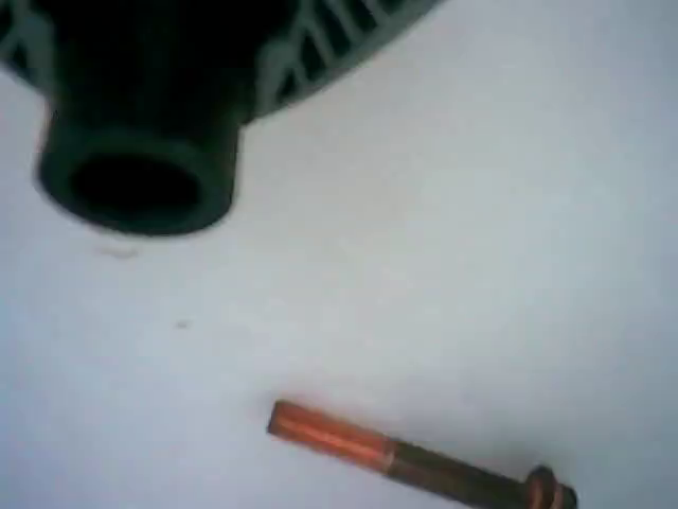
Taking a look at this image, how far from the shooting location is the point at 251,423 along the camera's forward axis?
19.9 centimetres

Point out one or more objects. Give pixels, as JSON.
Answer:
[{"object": "black sleeve", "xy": [136, 171]}]

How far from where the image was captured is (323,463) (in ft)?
0.635

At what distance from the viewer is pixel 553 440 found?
205 millimetres

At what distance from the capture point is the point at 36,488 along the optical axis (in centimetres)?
18.1
